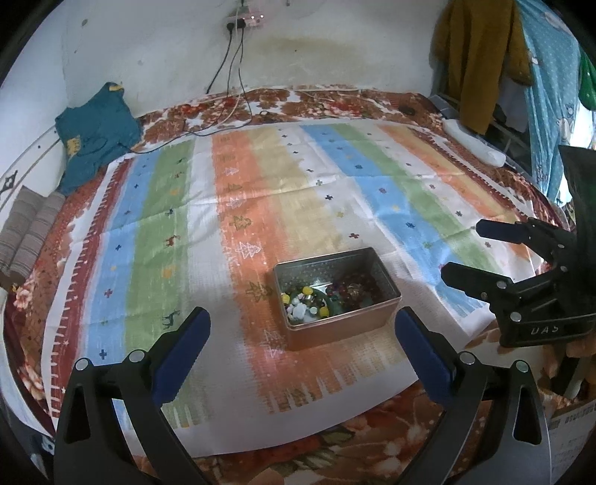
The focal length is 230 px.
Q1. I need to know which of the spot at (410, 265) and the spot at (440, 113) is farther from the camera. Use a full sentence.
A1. Between the spot at (410, 265) and the spot at (440, 113), the more distant from the lens is the spot at (440, 113).

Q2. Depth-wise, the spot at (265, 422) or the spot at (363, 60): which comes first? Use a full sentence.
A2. Measured from the camera, the closer of the spot at (265, 422) and the spot at (363, 60) is the spot at (265, 422).

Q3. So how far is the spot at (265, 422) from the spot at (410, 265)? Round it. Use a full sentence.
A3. A string stretched from the spot at (265, 422) to the spot at (410, 265) would measure 13 inches.

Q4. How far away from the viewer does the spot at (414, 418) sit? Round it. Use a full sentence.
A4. The camera is separated from the spot at (414, 418) by 7 inches.

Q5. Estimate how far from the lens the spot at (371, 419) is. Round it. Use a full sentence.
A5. Relative to the camera, the spot at (371, 419) sits at a depth of 7 inches.

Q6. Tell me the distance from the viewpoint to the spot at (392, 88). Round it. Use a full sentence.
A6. Seen from the camera, the spot at (392, 88) lies at a depth of 41 inches.

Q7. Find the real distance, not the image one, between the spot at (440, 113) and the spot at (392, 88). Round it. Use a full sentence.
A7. distance from the spot at (440, 113) to the spot at (392, 88) is roughly 12 inches

